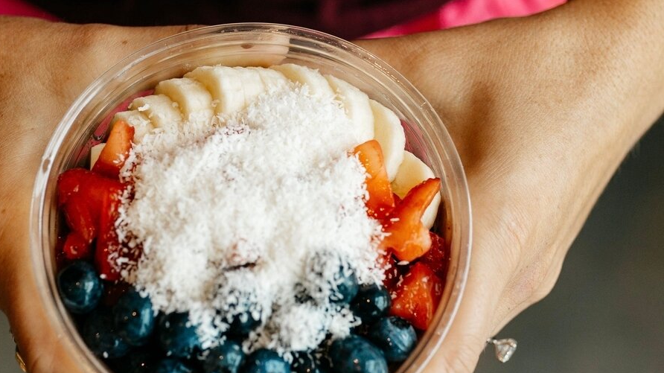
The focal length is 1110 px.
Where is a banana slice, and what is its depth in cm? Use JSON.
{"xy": [389, 136], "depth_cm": 31.7}
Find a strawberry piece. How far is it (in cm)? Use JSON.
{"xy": [91, 216], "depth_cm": 29.7}
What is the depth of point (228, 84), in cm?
31.1
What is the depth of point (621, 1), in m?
0.34
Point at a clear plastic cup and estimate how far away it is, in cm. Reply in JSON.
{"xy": [249, 52], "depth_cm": 33.1}
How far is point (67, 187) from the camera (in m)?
0.30
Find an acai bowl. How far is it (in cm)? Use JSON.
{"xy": [250, 235], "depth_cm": 28.2}
